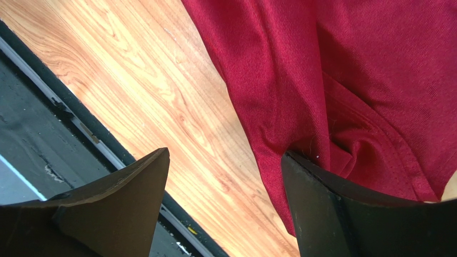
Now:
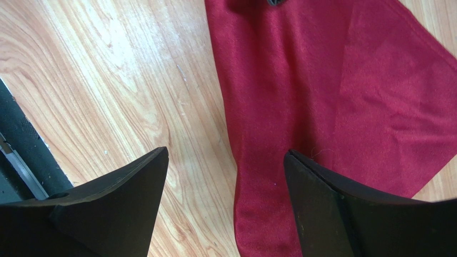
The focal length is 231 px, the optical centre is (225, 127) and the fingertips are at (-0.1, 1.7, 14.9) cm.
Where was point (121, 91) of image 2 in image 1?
[135, 70]
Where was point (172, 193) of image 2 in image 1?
[203, 148]
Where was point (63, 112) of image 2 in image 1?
[108, 101]
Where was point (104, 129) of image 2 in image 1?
[136, 105]
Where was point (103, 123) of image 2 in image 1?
[133, 101]
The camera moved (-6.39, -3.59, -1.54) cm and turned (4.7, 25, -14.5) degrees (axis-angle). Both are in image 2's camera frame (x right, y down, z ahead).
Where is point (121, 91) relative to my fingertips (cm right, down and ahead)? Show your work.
Same point in image 1: (135, 70)
Lens distortion: small
With the camera's turn undone = (135, 70) rotated by (-4.7, -25, 14.5) degrees = (13, 33)
Disparity in x = 13 − 121 = -108 px
Pixels from centre = 13 − 225 = -212 px
Depth = (focal length × move right − pixels from centre × move ahead) / disparity = (231 × (-6.39) − (-212) × (-1.54)) / (-108) = (-1476.09 − 326.48) / (-108) = -1802.57 / (-108) = 16.7 cm
Right of the camera = (x − centre x) × depth / focal length = (121 − 225) × 16.7 / 231 = -7.5 cm
Down from the camera = (y − centre y) × depth / focal length = (91 − 127) × 16.7 / 231 = -2.6 cm
From the fingertips = (right, down, depth) − fingertips = (-7.5, -2.6, 16.7) − (-0.1, 1.7, 14.9) = (-7.4, -4.3, 1.8) cm
Between the fingers? no
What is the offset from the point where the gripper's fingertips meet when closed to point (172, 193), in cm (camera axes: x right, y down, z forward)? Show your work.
Same point in image 1: (203, 148)
Lens distortion: small
With the camera's turn undone = (203, 148) rotated by (-4.7, -25, 14.5) degrees = (81, 151)
Disparity in x = 81 − 172 = -91 px
Pixels from centre = 81 − 225 = -144 px
Depth = (focal length × move right − pixels from centre × move ahead) / disparity = (231 × (-6.39) − (-144) × (-1.54)) / (-91) = (-1476.09 − 221.76) / (-91) = -1697.85 / (-91) = 18.7 cm
Right of the camera = (x − centre x) × depth / focal length = (172 − 225) × 18.7 / 231 = -4.3 cm
Down from the camera = (y − centre y) × depth / focal length = (193 − 127) × 18.7 / 231 = 5.3 cm
From the fingertips = (right, down, depth) − fingertips = (-4.3, 5.3, 18.7) − (-0.1, 1.7, 14.9) = (-4.2, 3.6, 3.8) cm
Between the fingers? no
